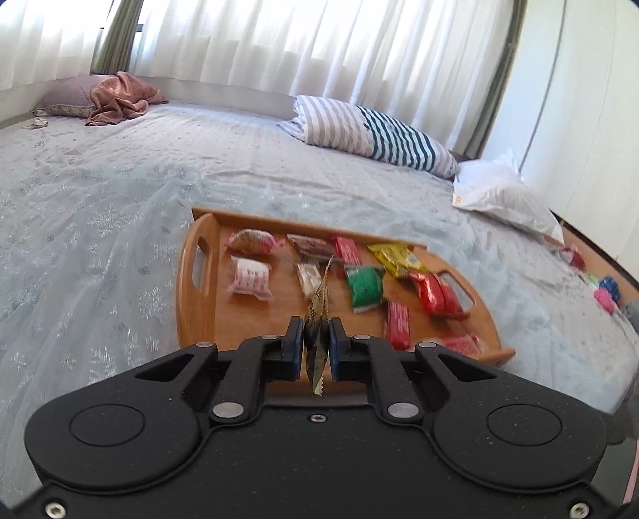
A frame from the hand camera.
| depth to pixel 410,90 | 1.59 meters |
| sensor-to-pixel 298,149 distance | 1.00 meters |
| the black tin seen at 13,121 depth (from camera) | No black tin in this image |
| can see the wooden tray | Yes |
